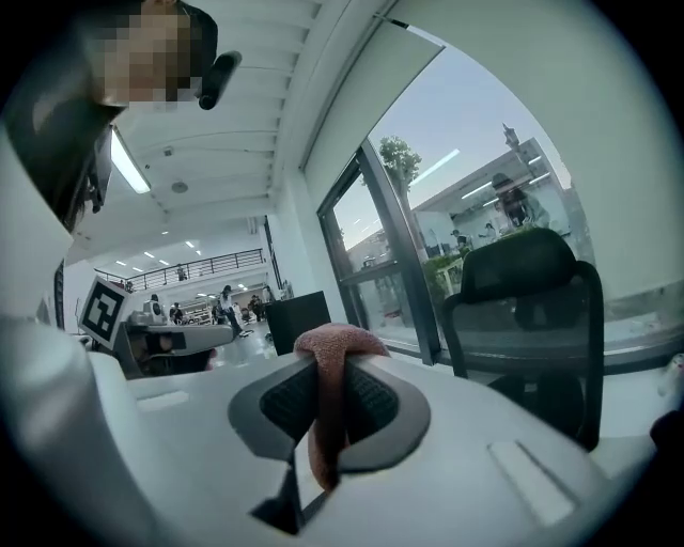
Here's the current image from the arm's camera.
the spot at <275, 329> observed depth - 88.2 centimetres
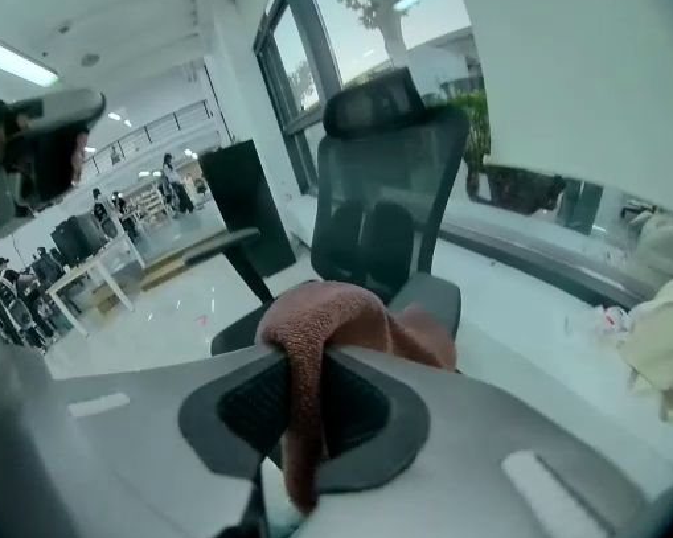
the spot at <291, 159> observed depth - 176.9 centimetres
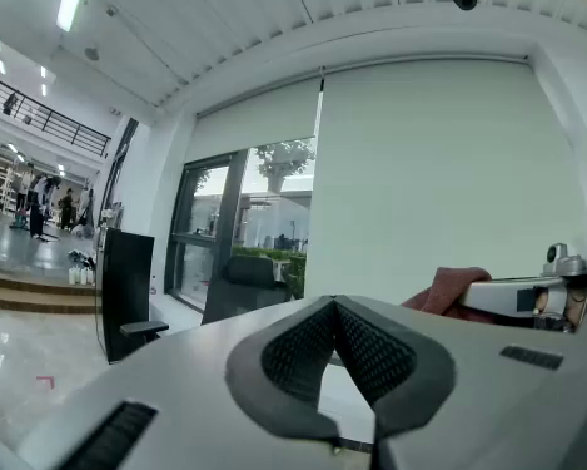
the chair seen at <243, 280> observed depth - 119.0 centimetres
